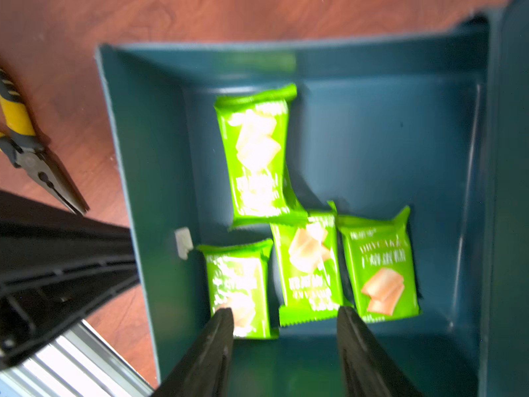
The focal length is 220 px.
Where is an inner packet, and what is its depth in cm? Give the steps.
Location: (238, 263)
Edges: (234, 246), (243, 337)
Size in the image = sqrt((243 - 234)^2 + (337 - 246)^2) = 91 px
Physical size ≈ 7.0 cm
Depth = focal length * physical size / size in the image = 220 * 7.0 / 91 = 16.9 cm
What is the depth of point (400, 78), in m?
0.167
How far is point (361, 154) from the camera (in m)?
0.180
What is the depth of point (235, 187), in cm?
16.8
